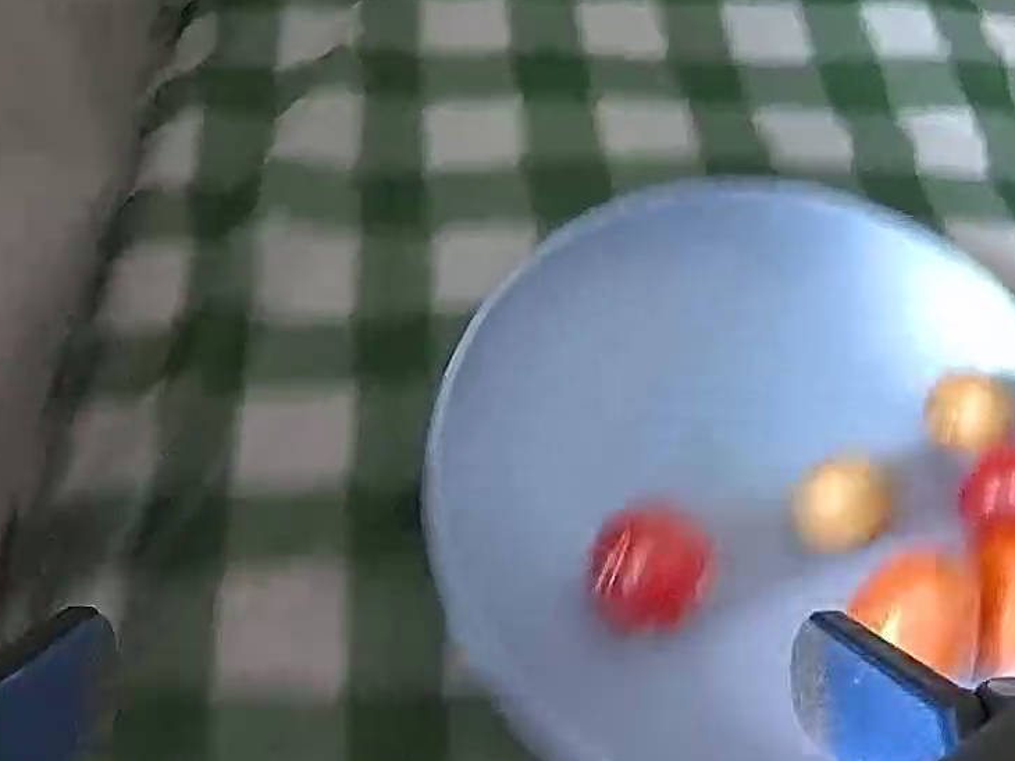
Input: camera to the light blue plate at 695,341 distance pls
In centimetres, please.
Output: 29.4
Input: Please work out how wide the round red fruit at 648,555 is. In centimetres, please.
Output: 2.9
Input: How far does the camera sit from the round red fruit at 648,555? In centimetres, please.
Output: 23.8
